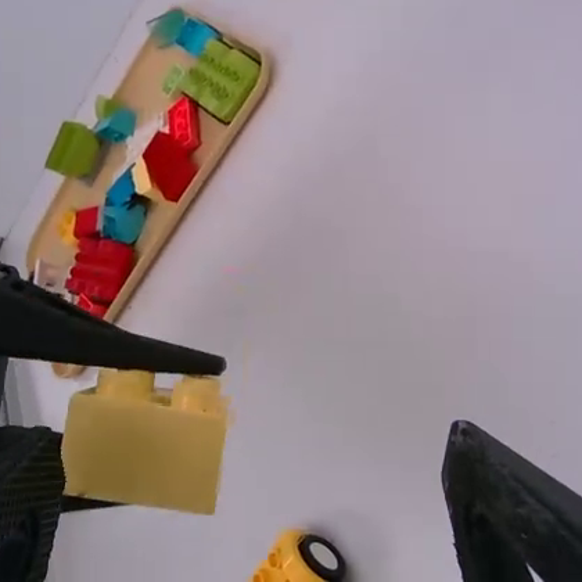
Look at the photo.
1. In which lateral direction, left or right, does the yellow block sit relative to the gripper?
left
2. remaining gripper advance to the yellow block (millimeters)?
About 13 millimetres, forward only.
